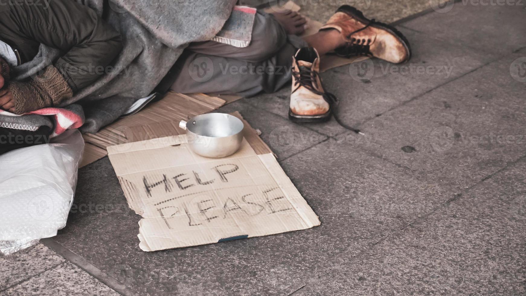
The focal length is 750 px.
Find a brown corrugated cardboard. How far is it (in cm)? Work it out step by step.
Location: (206, 193)
Edges: (120, 182), (317, 217)
Size in pixels = sqrt((317 - 120)**2 + (217 - 182)**2) = 200 px
Actual size ~ 40.1 cm
Distance from the camera = focal length * actual size / size in pixels = 750 * 40.1 / 200 = 150.4 cm
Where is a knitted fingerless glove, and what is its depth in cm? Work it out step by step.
Location: (40, 91)
Edges: (12, 100), (67, 82)
Size in pixels = sqrt((67 - 12)**2 + (100 - 82)**2) = 58 px
Actual size ~ 11.8 cm
Distance from the camera = focal length * actual size / size in pixels = 750 * 11.8 / 58 = 152.6 cm
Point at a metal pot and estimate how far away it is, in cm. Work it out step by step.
Location: (213, 134)
Edges: (179, 126), (242, 136)
Size in pixels = sqrt((242 - 179)**2 + (136 - 126)**2) = 64 px
Actual size ~ 14.0 cm
Distance from the camera = focal length * actual size / size in pixels = 750 * 14.0 / 64 = 164.1 cm
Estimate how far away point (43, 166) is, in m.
1.45
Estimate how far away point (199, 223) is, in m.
1.42
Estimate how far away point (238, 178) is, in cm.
154.3
